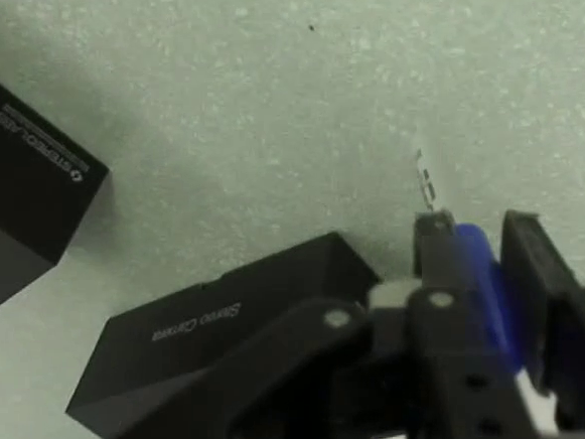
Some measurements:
depth of the surface at [286, 134]:
395 millimeters
the surface at [349, 162] depth:
401 millimeters
the surface at [234, 329] distance from lens:
430 millimeters
the surface at [24, 394] distance from viewpoint:
650 millimeters
